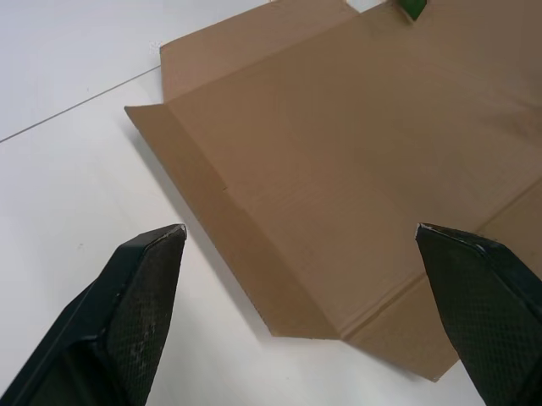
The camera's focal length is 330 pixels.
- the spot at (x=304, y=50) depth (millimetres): 297
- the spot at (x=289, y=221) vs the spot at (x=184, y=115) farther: spot at (x=184, y=115)
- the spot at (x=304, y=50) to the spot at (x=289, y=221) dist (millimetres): 171
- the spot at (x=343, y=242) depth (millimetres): 212
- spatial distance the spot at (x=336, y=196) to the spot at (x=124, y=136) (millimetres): 162
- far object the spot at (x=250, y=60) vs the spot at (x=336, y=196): spot at (x=250, y=60)
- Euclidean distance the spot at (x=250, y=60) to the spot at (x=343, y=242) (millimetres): 182
